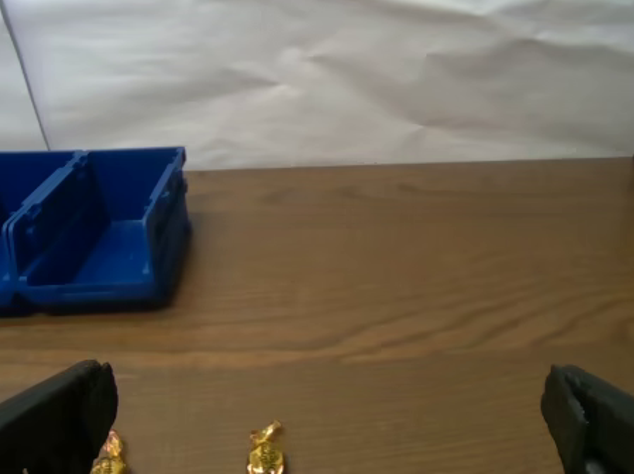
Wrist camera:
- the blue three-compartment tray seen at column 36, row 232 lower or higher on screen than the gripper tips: higher
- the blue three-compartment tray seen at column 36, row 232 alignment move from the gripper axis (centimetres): left: 23.1, down: 9.7
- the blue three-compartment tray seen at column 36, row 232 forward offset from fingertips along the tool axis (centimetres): 22.8
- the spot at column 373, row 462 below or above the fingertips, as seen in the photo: below
